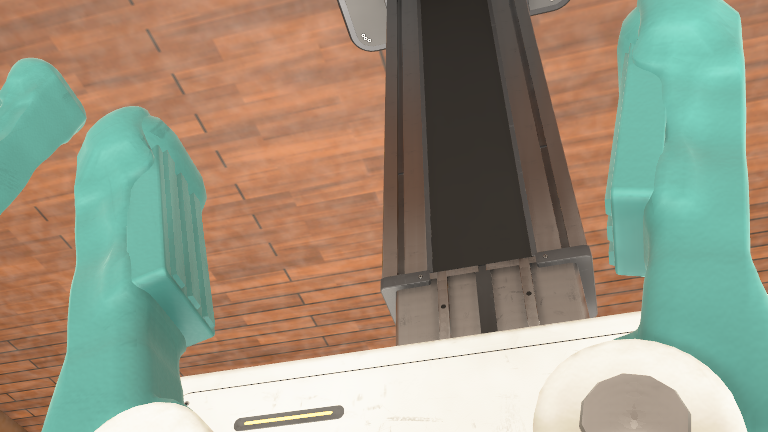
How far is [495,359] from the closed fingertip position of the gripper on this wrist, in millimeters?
275

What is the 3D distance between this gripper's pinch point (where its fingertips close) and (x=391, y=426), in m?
0.272

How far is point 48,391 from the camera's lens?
2.676 metres

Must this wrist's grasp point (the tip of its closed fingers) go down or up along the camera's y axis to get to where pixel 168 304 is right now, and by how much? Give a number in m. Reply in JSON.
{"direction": "down", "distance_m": 0.032}

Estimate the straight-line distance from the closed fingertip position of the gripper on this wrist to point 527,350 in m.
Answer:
0.276

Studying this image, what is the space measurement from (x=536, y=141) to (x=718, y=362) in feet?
2.660

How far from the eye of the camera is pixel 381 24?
1277 millimetres

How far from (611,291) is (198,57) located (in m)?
1.395

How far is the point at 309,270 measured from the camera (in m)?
2.153

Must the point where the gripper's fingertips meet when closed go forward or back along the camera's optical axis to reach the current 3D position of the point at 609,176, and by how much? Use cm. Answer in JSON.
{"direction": "back", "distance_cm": 3.3}

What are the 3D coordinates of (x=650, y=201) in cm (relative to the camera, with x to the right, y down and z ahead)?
(3.1, -0.2, 8.3)

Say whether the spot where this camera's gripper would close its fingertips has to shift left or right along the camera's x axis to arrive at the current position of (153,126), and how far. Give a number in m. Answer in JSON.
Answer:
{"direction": "left", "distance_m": 0.039}

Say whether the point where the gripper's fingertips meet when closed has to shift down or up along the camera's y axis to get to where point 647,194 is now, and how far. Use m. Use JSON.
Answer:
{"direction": "down", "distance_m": 0.017}

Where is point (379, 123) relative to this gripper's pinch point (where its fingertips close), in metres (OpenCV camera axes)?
(-0.012, -0.206, 1.628)

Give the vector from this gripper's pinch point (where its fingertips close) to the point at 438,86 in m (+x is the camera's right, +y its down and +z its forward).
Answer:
(0.073, -0.158, 0.863)

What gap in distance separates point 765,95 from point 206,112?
132.1cm

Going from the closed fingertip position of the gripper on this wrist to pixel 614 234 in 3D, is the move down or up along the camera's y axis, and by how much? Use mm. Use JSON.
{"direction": "down", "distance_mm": 22}

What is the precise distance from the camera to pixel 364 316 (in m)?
2.316

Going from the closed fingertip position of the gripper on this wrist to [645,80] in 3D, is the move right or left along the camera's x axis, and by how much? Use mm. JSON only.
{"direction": "right", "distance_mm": 34}

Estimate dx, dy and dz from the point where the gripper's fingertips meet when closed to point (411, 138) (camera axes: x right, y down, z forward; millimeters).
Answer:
(34, -80, 802)
